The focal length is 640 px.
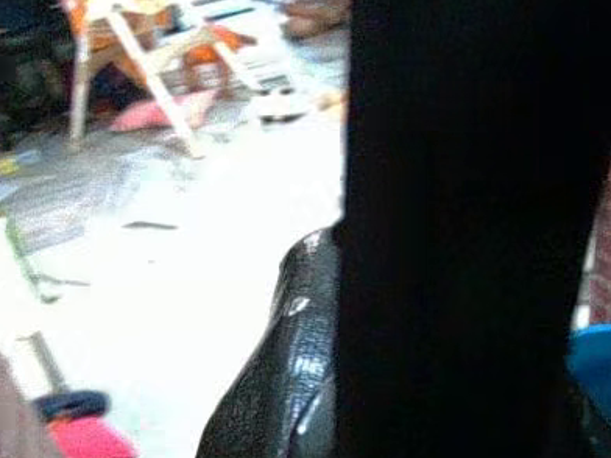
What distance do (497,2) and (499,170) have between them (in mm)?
13

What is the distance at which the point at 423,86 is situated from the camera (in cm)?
5.0

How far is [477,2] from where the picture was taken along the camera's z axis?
0.047 meters

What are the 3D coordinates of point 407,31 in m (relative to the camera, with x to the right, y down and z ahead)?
(0.008, -0.015, 0.049)

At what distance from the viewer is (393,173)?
0.052 m

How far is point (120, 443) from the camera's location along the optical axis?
1115 mm

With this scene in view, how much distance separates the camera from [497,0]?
0.047 m

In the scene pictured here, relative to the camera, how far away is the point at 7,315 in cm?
96.5

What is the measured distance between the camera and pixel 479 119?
0.161 feet

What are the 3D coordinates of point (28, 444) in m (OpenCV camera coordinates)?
(-0.297, 0.233, 0.690)

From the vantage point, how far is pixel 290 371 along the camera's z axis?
66 millimetres

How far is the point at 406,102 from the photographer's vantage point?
0.050 m

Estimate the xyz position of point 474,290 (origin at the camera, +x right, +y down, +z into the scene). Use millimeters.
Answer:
(14, 5, 52)
